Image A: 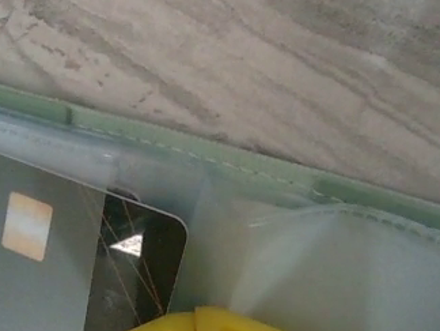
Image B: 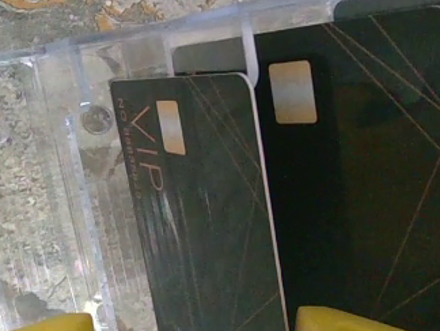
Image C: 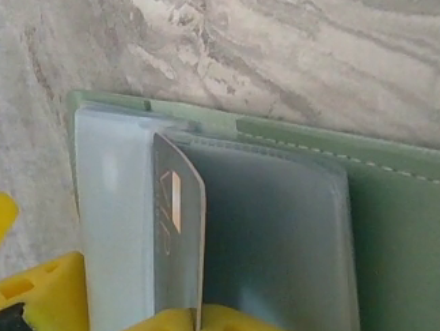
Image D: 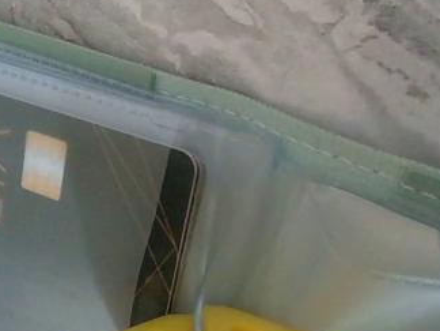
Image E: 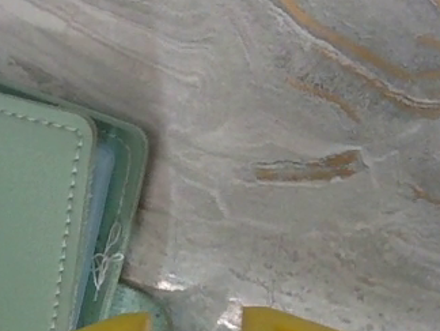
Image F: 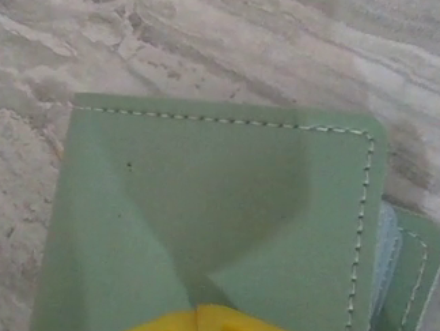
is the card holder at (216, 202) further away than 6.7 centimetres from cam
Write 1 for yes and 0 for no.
1

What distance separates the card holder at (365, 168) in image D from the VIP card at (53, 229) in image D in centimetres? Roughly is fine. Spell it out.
six centimetres

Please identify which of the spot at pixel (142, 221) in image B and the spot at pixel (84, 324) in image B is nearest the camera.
the spot at pixel (84, 324) in image B

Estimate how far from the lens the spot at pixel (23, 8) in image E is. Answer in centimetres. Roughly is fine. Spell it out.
thirteen centimetres

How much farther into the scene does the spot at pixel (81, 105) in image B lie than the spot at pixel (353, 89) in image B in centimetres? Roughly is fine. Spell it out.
six centimetres

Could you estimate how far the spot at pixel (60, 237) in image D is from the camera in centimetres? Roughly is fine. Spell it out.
ten centimetres

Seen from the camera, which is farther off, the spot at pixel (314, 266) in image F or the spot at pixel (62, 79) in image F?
the spot at pixel (62, 79) in image F

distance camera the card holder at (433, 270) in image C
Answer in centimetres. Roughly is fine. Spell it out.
seven centimetres

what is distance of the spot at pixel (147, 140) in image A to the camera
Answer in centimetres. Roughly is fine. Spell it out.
nine centimetres

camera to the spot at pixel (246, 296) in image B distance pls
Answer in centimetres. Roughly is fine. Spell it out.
ten centimetres

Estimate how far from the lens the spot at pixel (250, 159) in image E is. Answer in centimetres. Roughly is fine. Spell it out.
twelve centimetres

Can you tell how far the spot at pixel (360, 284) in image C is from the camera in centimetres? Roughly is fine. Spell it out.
nine centimetres

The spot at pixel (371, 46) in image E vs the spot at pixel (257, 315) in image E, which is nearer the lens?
the spot at pixel (257, 315) in image E

